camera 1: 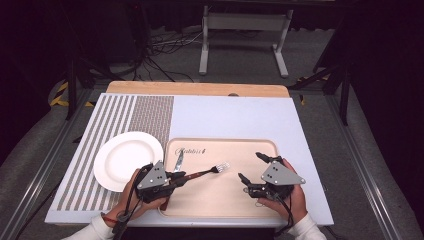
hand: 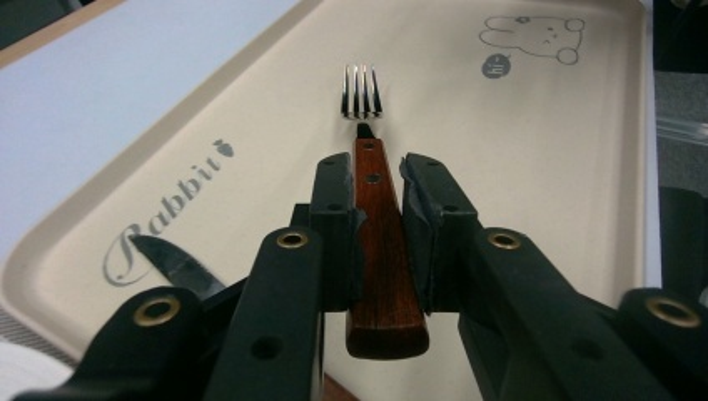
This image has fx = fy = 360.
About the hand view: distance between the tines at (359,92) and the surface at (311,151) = 58 millimeters
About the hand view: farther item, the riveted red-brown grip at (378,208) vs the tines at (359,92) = The tines
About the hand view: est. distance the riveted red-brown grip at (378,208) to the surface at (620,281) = 116 millimeters
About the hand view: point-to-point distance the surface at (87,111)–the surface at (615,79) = 374 millimeters
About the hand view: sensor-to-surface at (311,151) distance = 218 millimeters
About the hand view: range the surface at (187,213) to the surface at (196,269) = 39 millimeters
